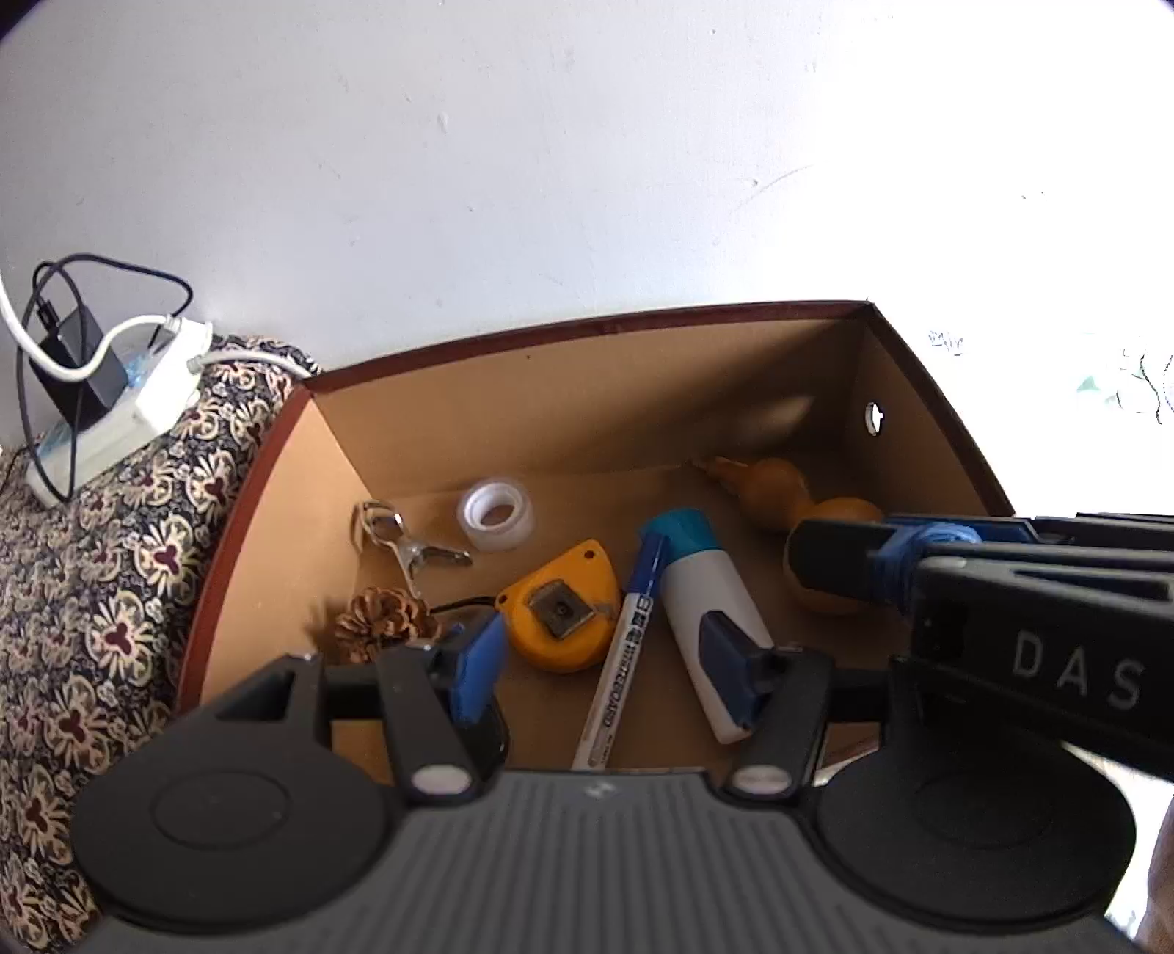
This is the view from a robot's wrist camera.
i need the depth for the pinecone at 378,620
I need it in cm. 24.8 centimeters
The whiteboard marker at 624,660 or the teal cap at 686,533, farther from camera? the teal cap
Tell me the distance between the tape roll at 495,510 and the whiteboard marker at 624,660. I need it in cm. 13.4 centimeters
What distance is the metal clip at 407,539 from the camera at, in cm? 31.3 centimeters
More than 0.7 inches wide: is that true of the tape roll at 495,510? yes
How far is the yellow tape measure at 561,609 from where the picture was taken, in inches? 10.3 inches
